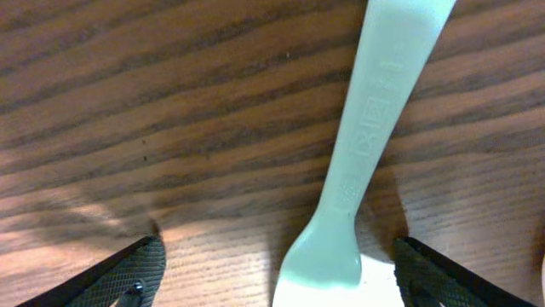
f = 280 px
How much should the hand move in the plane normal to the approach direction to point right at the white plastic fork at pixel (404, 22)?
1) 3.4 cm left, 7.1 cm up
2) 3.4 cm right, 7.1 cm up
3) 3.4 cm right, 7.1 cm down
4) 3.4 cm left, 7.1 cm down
2
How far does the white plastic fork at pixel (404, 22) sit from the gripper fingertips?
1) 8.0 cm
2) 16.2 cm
1
